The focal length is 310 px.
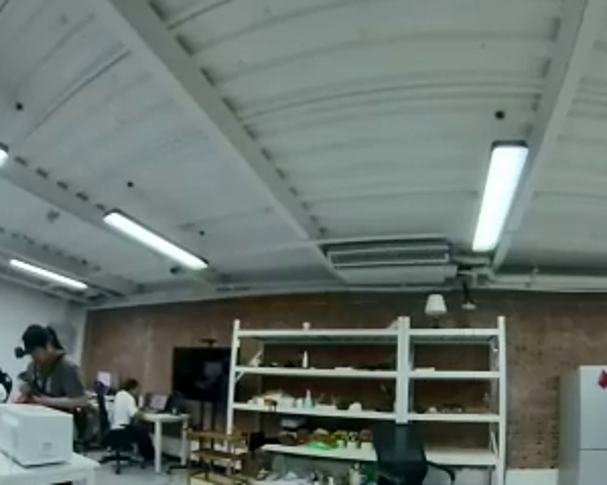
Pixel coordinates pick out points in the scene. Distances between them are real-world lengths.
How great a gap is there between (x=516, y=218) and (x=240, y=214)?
2499 millimetres

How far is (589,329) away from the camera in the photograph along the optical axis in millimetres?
2457

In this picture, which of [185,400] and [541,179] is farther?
[185,400]

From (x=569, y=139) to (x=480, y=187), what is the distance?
0.786m

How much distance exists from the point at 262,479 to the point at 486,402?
2.595 metres

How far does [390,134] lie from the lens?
2039mm

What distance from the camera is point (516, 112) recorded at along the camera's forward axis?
1607 mm

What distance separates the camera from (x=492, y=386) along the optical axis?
254.5cm

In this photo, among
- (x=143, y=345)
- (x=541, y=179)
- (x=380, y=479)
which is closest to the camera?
(x=380, y=479)

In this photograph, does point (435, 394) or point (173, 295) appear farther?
point (173, 295)

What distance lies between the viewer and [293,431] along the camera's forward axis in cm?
292.4

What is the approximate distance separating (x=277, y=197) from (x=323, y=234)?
90.3cm

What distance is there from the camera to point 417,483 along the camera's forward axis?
1.738 meters

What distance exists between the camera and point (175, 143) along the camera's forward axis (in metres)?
2.343

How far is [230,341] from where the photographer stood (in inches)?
164.63

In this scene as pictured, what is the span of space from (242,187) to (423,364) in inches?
100.22

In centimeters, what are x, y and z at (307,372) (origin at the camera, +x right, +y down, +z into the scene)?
(0.3, 131.5, 299.5)

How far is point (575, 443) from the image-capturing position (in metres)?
1.719

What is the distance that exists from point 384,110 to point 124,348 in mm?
5367

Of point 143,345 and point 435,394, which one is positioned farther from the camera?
point 143,345

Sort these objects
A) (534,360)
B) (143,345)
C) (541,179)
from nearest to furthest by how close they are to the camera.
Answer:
(541,179) → (534,360) → (143,345)

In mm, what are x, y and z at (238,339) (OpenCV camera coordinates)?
(-792, 1097, 3543)

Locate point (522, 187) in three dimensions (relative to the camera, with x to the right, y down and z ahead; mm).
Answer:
(1460, -478, 1859)
